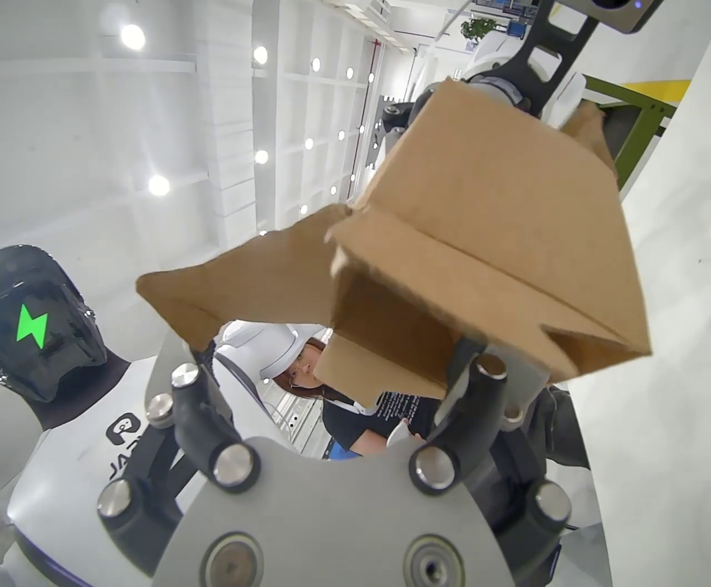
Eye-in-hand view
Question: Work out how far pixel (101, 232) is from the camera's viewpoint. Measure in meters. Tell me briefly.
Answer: 2.940 metres from the camera.

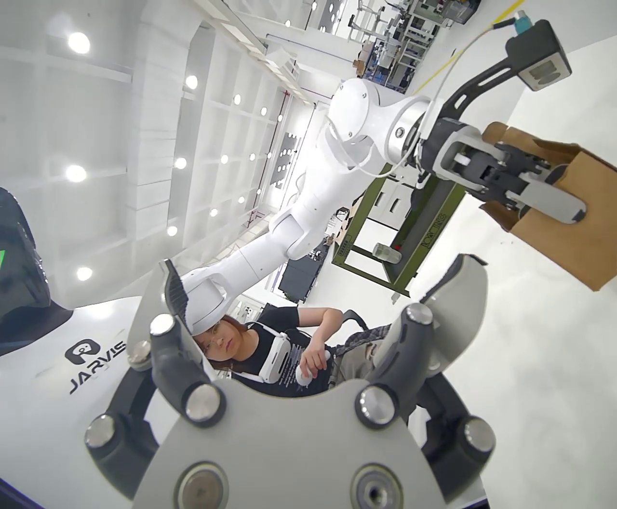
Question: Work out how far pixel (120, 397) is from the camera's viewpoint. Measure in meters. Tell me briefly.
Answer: 0.064 metres from the camera.

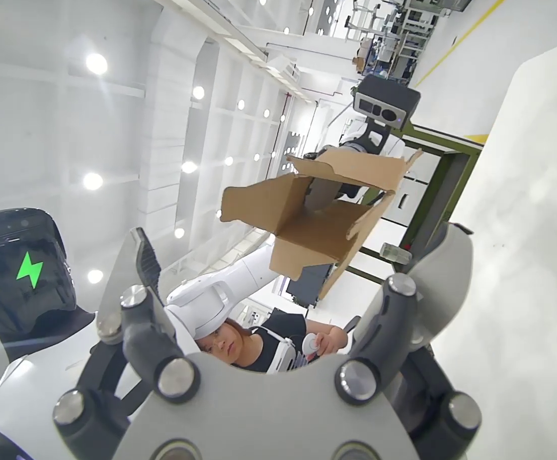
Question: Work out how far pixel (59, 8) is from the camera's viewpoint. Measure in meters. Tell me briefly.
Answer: 2.350 metres from the camera.

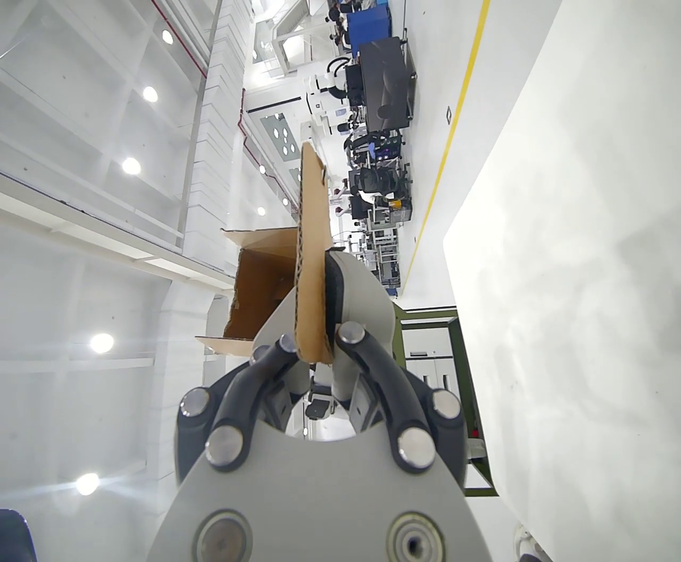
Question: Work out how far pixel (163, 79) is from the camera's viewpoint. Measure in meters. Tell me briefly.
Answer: 4.213 metres from the camera.

